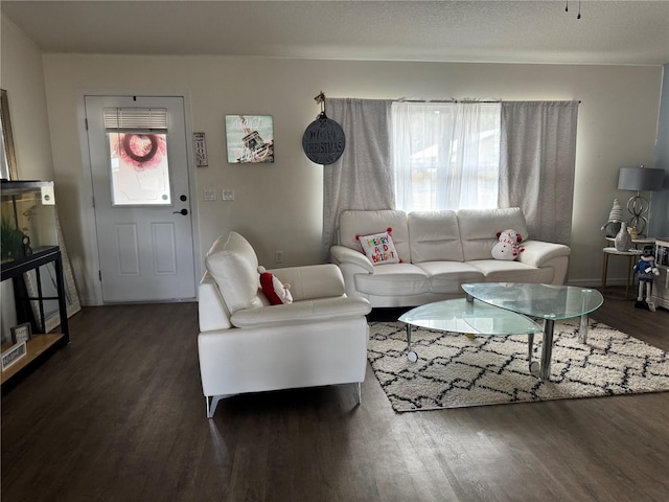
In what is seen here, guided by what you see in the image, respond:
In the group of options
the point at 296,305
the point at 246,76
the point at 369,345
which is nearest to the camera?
the point at 296,305

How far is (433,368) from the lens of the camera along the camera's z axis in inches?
115

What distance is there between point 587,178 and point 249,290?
13.9 feet

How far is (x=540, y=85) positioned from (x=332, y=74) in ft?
7.24

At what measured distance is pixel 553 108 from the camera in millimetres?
4680

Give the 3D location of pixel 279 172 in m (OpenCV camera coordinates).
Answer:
(-0.56, -0.80, 4.55)

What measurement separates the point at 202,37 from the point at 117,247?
2167 mm

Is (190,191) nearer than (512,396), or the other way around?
(512,396)

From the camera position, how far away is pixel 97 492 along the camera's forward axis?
5.99 ft

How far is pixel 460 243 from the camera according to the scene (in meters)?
4.56

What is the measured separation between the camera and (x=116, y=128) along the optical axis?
4.30 metres

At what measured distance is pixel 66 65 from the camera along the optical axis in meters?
4.19

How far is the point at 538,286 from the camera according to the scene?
11.4 feet

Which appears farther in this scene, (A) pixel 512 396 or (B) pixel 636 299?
(B) pixel 636 299

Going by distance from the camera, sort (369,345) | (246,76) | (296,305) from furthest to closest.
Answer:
(246,76), (369,345), (296,305)

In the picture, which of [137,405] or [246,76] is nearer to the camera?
[137,405]

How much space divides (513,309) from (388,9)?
2332mm

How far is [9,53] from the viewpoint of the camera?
11.6ft

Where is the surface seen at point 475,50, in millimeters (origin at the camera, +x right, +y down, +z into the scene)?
(1339, -1907, 4273)

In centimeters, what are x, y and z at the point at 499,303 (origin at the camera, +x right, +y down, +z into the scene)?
(111, 35, 301)

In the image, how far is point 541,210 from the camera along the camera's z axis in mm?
4836

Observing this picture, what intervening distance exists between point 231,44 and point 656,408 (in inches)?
162

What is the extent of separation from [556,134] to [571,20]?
139cm
